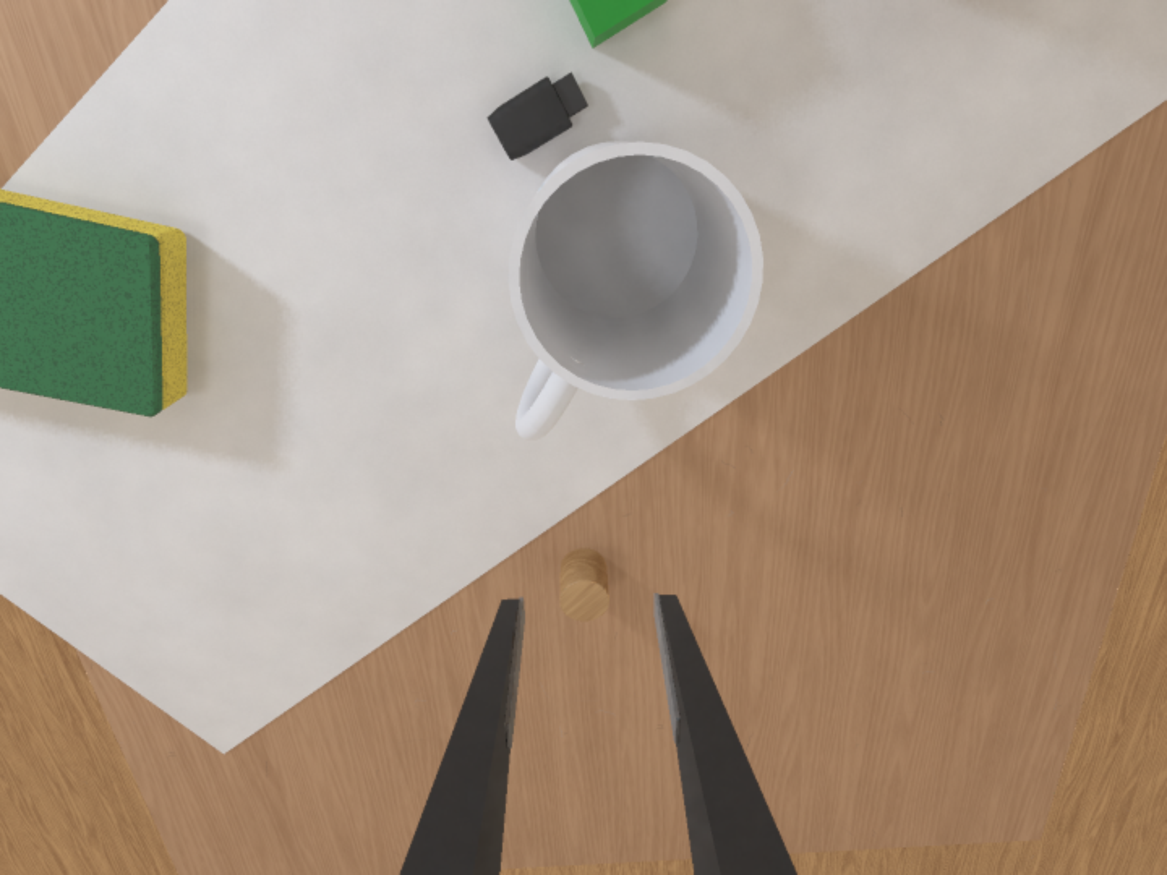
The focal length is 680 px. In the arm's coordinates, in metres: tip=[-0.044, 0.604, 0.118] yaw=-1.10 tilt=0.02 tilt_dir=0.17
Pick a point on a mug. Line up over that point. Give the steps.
Mug: at (629, 277)
Going straight down, the gripper lands at: (579, 339)
Gap right in the picture ≈ 0.020 m
Gap up in the picture ≈ 0.027 m
Picture right, in the arm's axes = (cos(yaw), sin(yaw)) = (cos(-1.10), sin(-1.10)) = (0.454, -0.891)
Picture up, in the arm's axes = (-sin(yaw), cos(yaw)) = (0.891, 0.454)
Move = gap right × picture right + gap up × picture up = 0.020 × (0.454, -0.891) + 0.027 × (0.891, 0.454) = (0.033, -0.006) m
New position = tip + move = (-0.044, 0.604) + (0.033, -0.006) = (-0.011, 0.598) m
Length of the move = √(0.033² + (-0.006)²) = 0.034 m
Lined up before moving (within 0.02 m)? 0.034 ≥ 0.02, so no
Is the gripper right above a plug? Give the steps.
Plug: at (537, 115)
Going straight down, the gripper lands at: (579, 339)
Gap right in the picture ≈ -0.013 m
Gap up in the picture ≈ 0.086 m
Picture right, in the arm's axes = (cos(yaw), sin(yaw)) = (cos(-1.10), sin(-1.10)) = (0.454, -0.891)
Picture up, in the arm's axes = (-sin(yaw), cos(yaw)) = (0.891, 0.454)
Move = gap right × picture right + gap up × picture up = -0.013 × (0.454, -0.891) + 0.086 × (0.891, 0.454) = (0.071, 0.051) m
New position = tip + move = (-0.044, 0.604) + (0.071, 0.051) = (0.027, 0.655) m
Length of the move = √(0.071² + 0.051²) = 0.087 m
Lined up (within 0.02 m)? 0.087 ≥ 0.02, so no
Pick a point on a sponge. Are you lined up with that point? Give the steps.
Sponge: at (91, 307)
Going straight down, the gripper lands at: (579, 339)
Gap right in the picture ≈ -0.183 m
Gap up in the picture ≈ 0.026 m
Picture right, in the arm's axes = (cos(yaw), sin(yaw)) = (cos(-1.10), sin(-1.10)) = (0.454, -0.891)
Picture up, in the arm's axes = (-sin(yaw), cos(yaw)) = (0.891, 0.454)
Move = gap right × picture right + gap up × picture up = -0.183 × (0.454, -0.891) + 0.026 × (0.891, 0.454) = (-0.060, 0.175) m
New position = tip + move = (-0.044, 0.604) + (-0.060, 0.175) = (-0.104, 0.779) m
Length of the move = √((-0.060)² + 0.175²) = 0.185 m
Lined up (within 0.02 m)? 0.185 ≥ 0.02, so no
